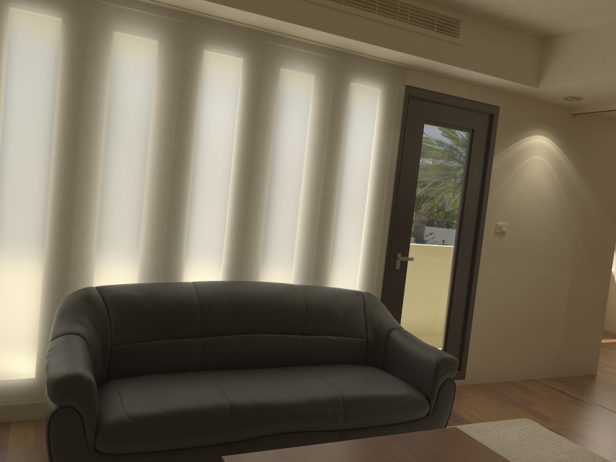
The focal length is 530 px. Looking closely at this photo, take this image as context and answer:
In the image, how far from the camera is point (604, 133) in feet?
17.2

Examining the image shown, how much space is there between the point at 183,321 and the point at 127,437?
32.1 inches

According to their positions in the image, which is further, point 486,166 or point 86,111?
point 486,166

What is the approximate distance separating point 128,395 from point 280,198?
1688 mm

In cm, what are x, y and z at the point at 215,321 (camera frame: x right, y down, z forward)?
(-56, 55, 321)

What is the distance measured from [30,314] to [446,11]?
3.45 m

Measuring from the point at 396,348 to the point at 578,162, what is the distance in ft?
9.52

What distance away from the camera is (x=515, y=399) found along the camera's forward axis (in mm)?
4534

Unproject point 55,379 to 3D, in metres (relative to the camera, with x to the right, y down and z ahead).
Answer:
(-1.09, 0.65, 2.31)

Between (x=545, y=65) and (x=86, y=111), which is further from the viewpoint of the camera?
(x=545, y=65)

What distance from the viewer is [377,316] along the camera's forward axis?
150 inches

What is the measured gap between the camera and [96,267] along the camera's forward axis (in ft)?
10.8

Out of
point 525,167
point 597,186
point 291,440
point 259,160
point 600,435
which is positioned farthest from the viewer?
point 597,186

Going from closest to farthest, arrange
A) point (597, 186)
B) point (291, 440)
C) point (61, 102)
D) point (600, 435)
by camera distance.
point (291, 440) → point (61, 102) → point (600, 435) → point (597, 186)

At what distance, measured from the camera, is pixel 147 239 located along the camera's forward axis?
340 cm

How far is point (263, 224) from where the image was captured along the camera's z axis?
12.3 ft

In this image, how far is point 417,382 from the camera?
3346mm

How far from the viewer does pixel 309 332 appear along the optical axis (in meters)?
3.50

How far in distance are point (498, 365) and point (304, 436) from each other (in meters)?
2.72

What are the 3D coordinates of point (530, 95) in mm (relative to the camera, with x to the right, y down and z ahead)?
(1934, -1180, 4641)

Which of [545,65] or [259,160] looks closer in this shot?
[259,160]

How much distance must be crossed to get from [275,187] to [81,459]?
206 centimetres

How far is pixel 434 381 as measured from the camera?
10.6ft
